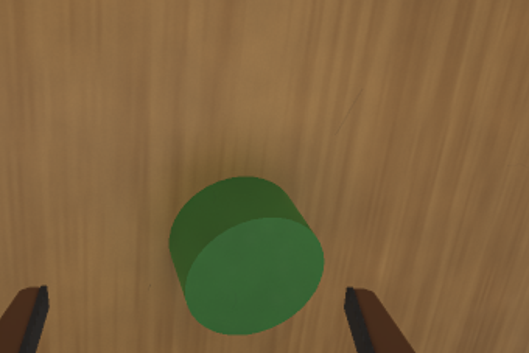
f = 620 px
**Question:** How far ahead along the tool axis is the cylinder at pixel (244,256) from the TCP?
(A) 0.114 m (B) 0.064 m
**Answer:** B

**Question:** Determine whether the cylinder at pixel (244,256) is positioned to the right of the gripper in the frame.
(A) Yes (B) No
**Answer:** A

